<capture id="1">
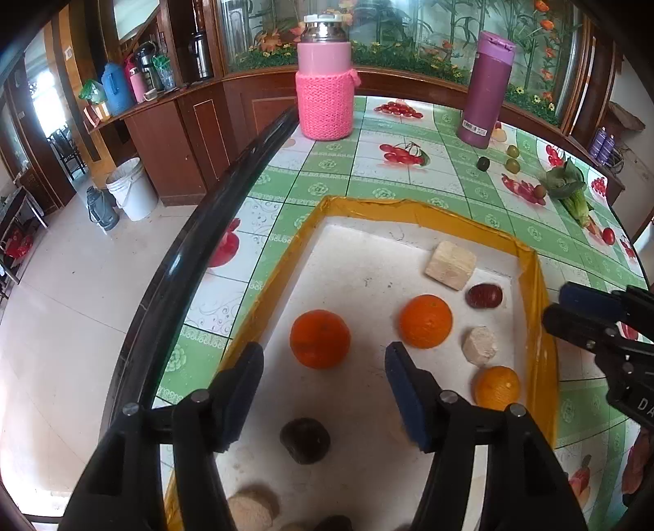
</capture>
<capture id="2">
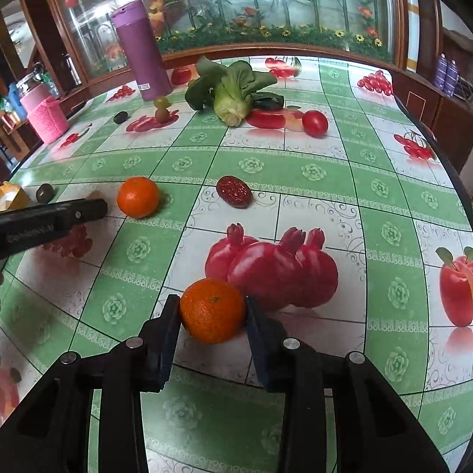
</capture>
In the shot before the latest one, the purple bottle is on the right.
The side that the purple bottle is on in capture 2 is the left.
